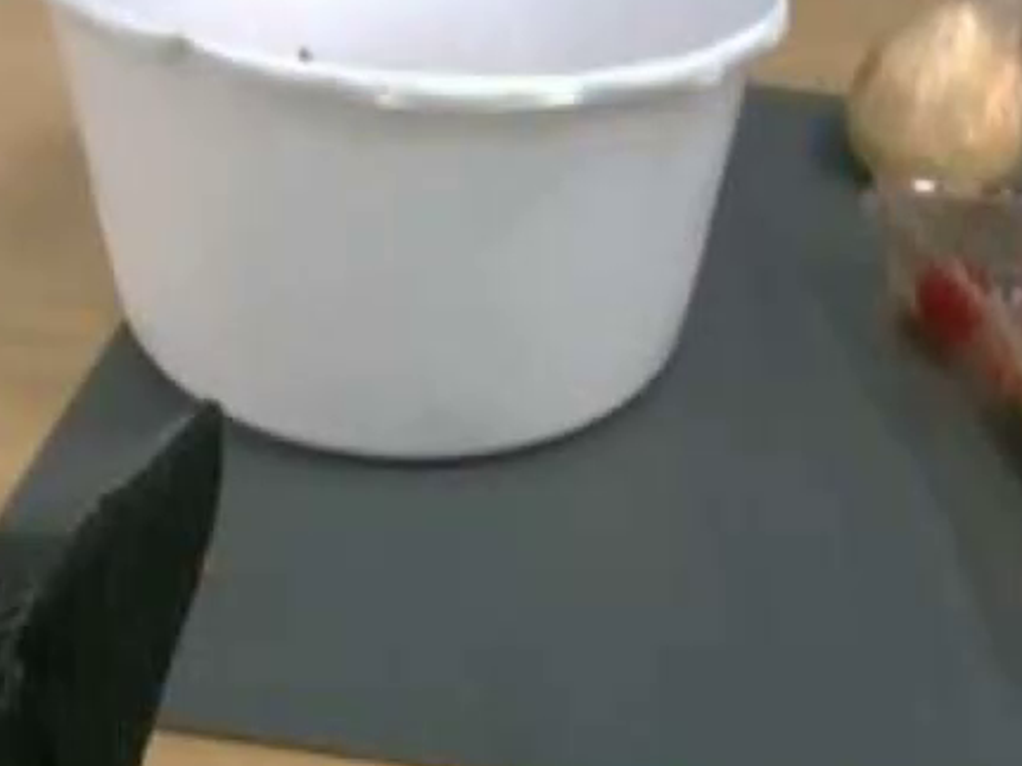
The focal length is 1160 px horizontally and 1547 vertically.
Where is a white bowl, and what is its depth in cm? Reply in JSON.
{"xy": [363, 205], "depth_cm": 28.1}
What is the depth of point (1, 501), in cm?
30.7
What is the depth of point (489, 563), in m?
0.31
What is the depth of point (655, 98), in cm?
29.4
